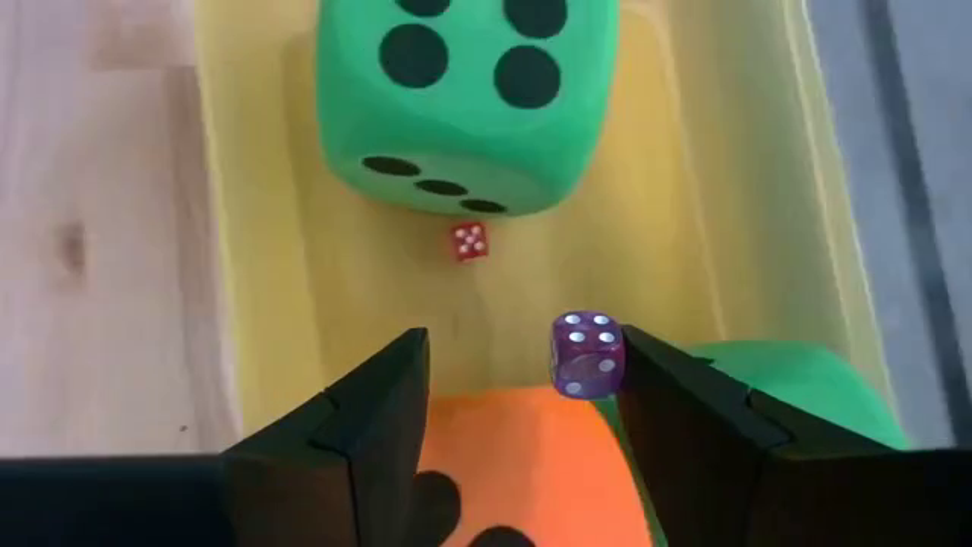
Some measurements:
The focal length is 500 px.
**To reach the orange die near 523,471, how far do I go left or right, up or down, forward or back (cm)? Round it. Write numbers in words.**
Zero centimetres left; three centimetres down; one centimetre back

**closer to the fingers: the yellow tray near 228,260 or the small red die near 470,240**
The small red die

**the small purple die near 585,353 less than 4 centimetres from the end effector fingertips
Reply YES or NO.**
YES

